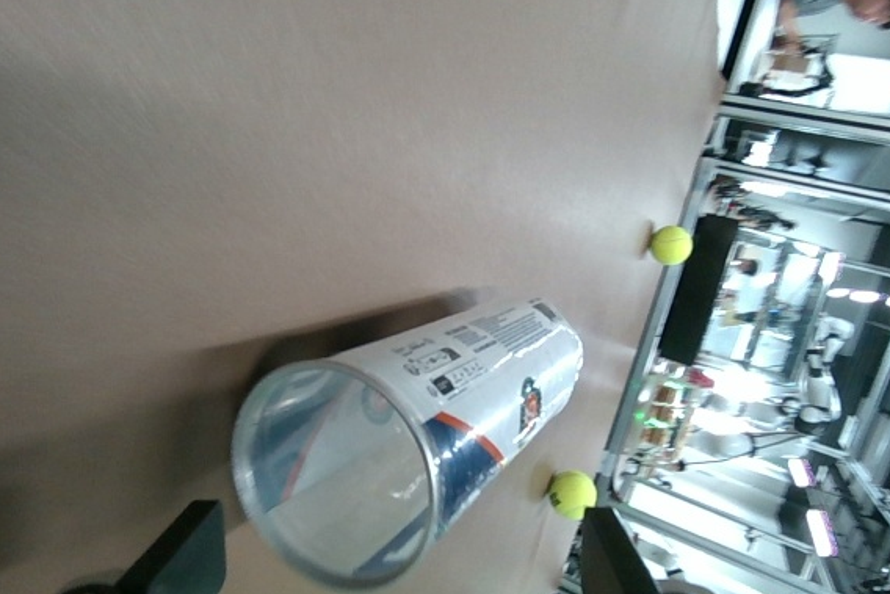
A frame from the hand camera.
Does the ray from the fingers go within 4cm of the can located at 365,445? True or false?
true
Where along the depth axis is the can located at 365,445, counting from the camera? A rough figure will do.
22cm
